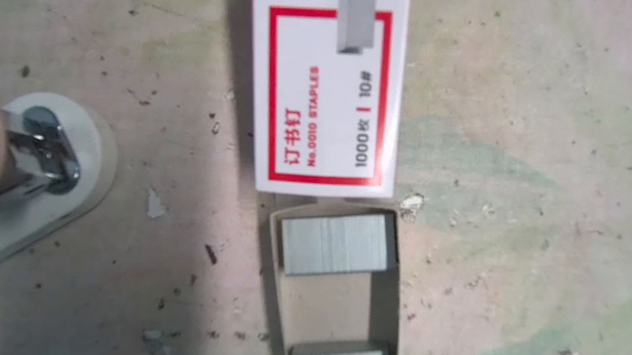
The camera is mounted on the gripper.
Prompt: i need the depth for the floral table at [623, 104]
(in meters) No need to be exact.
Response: approximately 0.10 m

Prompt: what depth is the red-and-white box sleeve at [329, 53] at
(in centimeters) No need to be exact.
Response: approximately 8 cm

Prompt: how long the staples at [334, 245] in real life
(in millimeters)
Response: approximately 25 mm

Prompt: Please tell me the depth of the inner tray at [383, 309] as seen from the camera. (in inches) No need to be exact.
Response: approximately 4 in

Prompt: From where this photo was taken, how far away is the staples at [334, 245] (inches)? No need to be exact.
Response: approximately 4 in

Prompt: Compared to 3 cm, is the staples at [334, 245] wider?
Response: no

